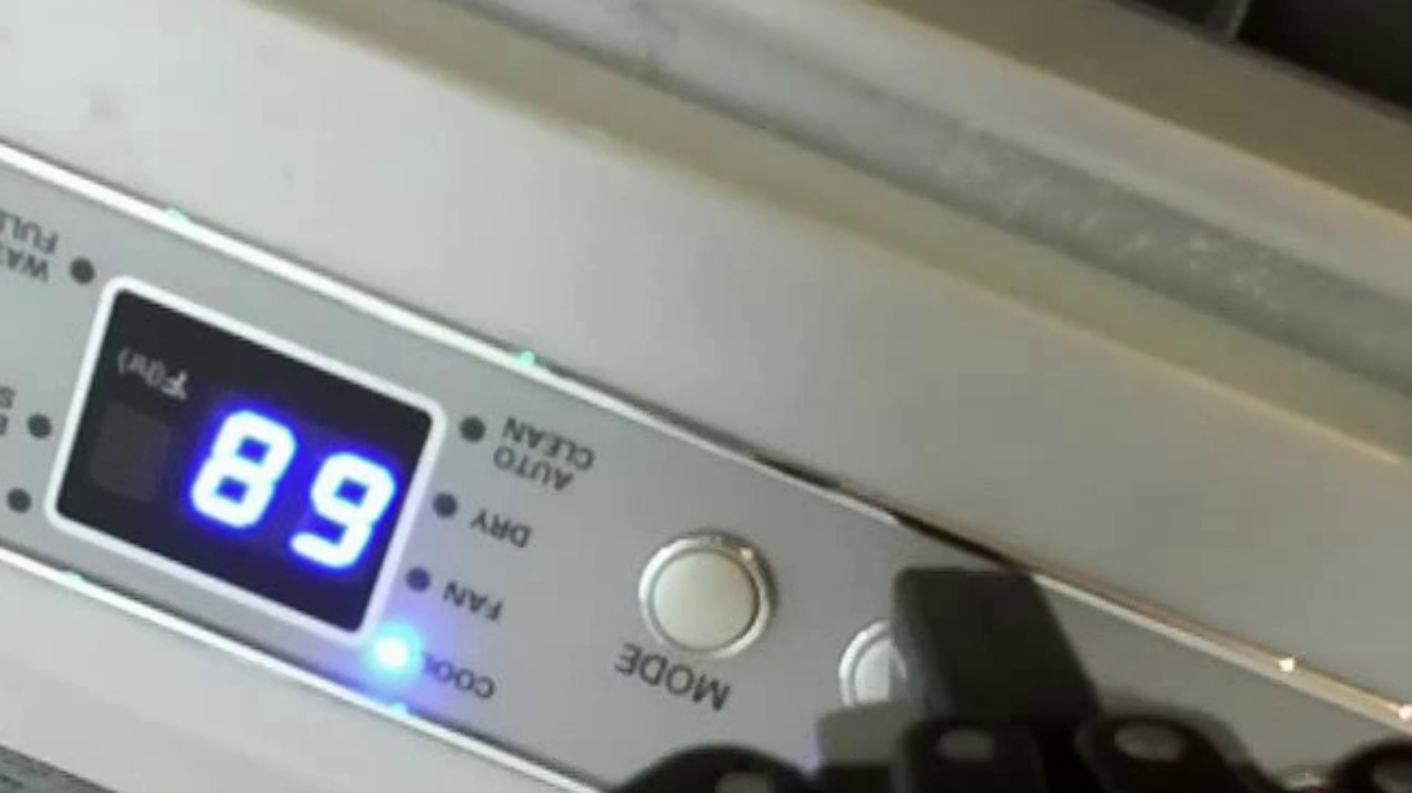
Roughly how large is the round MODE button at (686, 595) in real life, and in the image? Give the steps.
Actual span ≈ 1.5 cm
Opposite edges: (641, 595), (770, 595)
Span in pixels = 770 - 641 = 129 px
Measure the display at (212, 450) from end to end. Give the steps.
Actual span ≈ 4.1 cm
Opposite edges: (76, 398), (400, 522)
Span in pixels = sqrt((400 - 76)^2 + (522 - 398)^2) = 347 px
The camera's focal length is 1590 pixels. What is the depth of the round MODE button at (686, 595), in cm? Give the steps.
Depth = focal length * actual span / span in pixels = 1590 * 1.5 / 129 = 18.5 cm
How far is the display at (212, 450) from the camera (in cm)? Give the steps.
Depth = focal length * actual span / span in pixels = 1590 * 4.1 / 347 = 18.8 cm
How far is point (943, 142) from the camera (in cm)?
18.5
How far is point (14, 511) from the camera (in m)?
0.194
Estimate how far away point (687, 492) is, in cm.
18.6
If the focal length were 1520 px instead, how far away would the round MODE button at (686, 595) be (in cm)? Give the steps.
Depth = focal length * actual span / span in pixels = 1520 * 1.5 / 129 = 17.7 cm
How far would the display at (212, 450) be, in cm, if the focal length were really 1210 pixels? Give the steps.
Depth = focal length * actual span / span in pixels = 1210 * 4.1 / 347 = 14.3 cm
